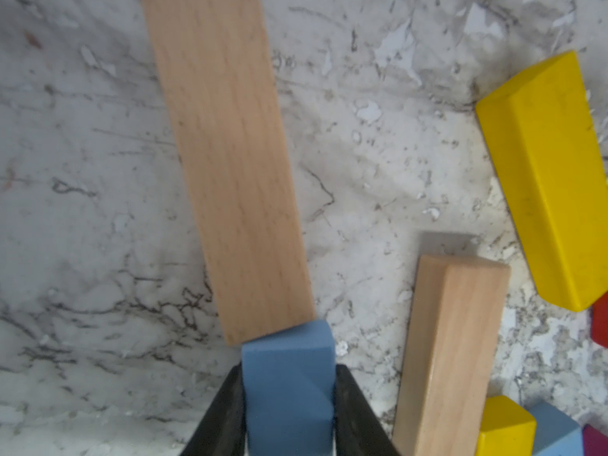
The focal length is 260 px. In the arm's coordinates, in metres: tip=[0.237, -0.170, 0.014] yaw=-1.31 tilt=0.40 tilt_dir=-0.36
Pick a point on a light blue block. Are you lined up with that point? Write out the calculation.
Light blue block: at (289, 409)
Where the gripper would land: (284, 375)
Gap right in the picture ≈ -0.002 m
Gap up in the picture ≈ 0.000 m
Picture right, in the arm's axes = (cos(yaw), sin(yaw)) = (cos(-1.31), sin(-1.31)) = (0.258, -0.966)
Picture up, in the arm's axes = (-sin(yaw), cos(yaw)) = (0.966, 0.258)
Move = gap right × picture right + gap up × picture up = -0.002 × (0.258, -0.966) + 0.000 × (0.966, 0.258) = (-0.001, 0.002) m
Target = tip + move = (0.237, -0.170) + (-0.001, 0.002) = (0.236, -0.168) m
Distance to move = √((-0.001)² + 0.002²) = 0.002 m
Lined up (within 0.02 m)? 0.002 < 0.02, so yes
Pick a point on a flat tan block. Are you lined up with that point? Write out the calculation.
Flat tan block: at (231, 162)
Where the gripper would land: (284, 375)
Gap right in the picture ≈ -0.017 m
Gap up in the picture ≈ 0.070 m
Picture right, in the arm's axes = (cos(yaw), sin(yaw)) = (cos(-1.31), sin(-1.31)) = (0.258, -0.966)
Picture up, in the arm's axes = (-sin(yaw), cos(yaw)) = (0.966, 0.258)
Move = gap right × picture right + gap up × picture up = -0.017 × (0.258, -0.966) + 0.070 × (0.966, 0.258) = (0.063, 0.034) m
Target = tip + move = (0.237, -0.170) + (0.063, 0.034) = (0.300, -0.136) m
Distance to move = √(0.063² + 0.034²) = 0.072 m
Lined up (within 0.02 m)? 0.072 ≥ 0.02, so no
